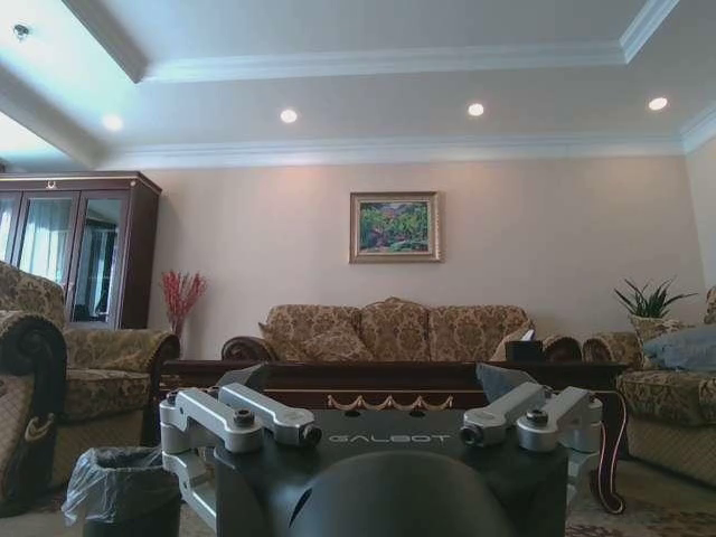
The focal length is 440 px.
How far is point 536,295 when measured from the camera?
369.1 cm

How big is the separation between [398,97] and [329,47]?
0.681 m

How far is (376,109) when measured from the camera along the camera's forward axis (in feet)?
11.686

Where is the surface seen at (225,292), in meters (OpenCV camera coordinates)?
(-1.120, 0.178, 3.884)

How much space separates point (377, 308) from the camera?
139.21 inches

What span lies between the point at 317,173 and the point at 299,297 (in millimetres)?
1156

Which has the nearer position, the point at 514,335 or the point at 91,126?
the point at 514,335

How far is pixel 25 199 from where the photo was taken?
3.727 meters

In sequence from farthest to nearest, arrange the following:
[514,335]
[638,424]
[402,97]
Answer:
[402,97]
[514,335]
[638,424]

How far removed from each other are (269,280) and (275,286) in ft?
0.289

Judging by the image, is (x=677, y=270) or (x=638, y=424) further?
(x=677, y=270)

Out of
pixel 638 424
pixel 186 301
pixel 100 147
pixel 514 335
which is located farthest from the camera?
pixel 100 147

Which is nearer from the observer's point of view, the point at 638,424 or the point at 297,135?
the point at 638,424

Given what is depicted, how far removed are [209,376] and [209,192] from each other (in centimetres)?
280.1

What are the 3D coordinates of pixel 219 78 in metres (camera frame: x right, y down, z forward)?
(-0.964, -1.417, 3.181)

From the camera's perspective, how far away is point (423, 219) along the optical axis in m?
3.884

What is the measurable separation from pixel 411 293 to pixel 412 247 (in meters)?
0.406

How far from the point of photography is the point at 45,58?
2977 mm

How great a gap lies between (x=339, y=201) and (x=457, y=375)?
264.4cm

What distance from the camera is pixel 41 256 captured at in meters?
3.695

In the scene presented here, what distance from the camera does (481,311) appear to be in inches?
134.28

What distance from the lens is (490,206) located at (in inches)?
152.53

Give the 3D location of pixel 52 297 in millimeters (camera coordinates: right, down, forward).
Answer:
(-1674, 137, 2426)
